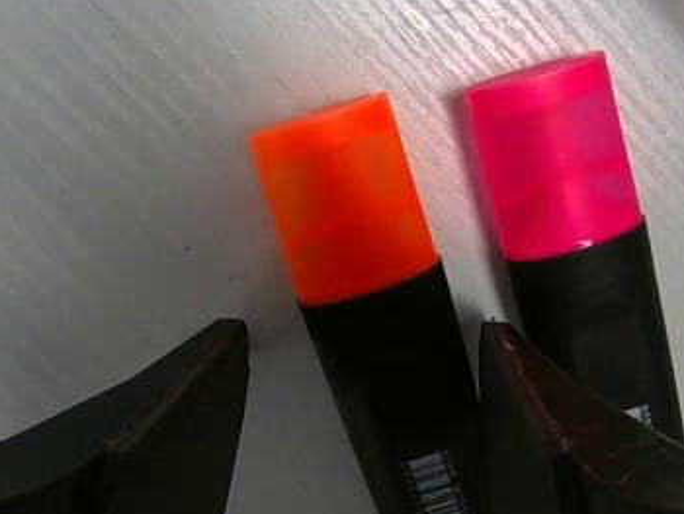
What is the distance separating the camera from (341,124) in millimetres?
129

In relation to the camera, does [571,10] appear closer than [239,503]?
Yes

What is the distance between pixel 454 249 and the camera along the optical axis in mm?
150

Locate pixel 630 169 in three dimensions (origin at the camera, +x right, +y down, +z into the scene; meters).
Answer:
(0.052, -0.016, 0.134)

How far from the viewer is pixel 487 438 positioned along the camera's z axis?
12.3cm

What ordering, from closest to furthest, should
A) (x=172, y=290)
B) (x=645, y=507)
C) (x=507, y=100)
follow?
1. (x=645, y=507)
2. (x=507, y=100)
3. (x=172, y=290)

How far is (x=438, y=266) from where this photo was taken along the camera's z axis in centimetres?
13.9

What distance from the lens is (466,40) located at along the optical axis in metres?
0.140

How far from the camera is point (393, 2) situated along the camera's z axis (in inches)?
5.46

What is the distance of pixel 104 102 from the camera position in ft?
0.466

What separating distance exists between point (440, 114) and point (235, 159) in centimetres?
3.9

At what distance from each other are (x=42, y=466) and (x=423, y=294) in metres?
0.076

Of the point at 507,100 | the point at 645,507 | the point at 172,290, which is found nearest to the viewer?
the point at 645,507

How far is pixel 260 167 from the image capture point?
0.135 meters

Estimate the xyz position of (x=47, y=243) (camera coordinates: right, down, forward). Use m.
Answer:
(-0.055, -0.003, 0.148)

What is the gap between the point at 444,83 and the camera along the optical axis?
14.2 cm

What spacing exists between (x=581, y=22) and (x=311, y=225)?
6.4 centimetres

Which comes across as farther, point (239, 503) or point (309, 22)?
point (239, 503)

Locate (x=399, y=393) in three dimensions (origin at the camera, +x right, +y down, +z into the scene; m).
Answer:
(0.011, 0.025, 0.141)

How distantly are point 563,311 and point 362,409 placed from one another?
0.134 feet

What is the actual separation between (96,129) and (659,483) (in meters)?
0.115

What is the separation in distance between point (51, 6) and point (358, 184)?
0.064 metres
